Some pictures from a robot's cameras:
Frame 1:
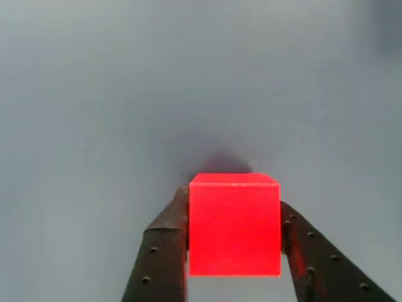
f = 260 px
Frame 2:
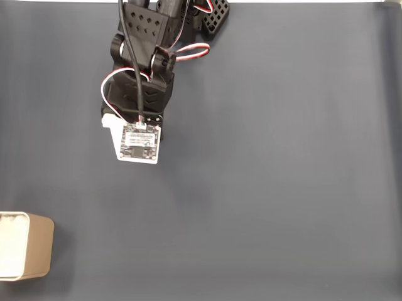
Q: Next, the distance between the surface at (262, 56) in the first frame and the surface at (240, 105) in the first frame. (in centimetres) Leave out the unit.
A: 3.3
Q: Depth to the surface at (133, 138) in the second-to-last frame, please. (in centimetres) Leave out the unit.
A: 15.2
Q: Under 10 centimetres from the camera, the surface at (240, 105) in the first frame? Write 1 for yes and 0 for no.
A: 0
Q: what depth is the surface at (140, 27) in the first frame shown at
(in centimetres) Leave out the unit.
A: 14.6
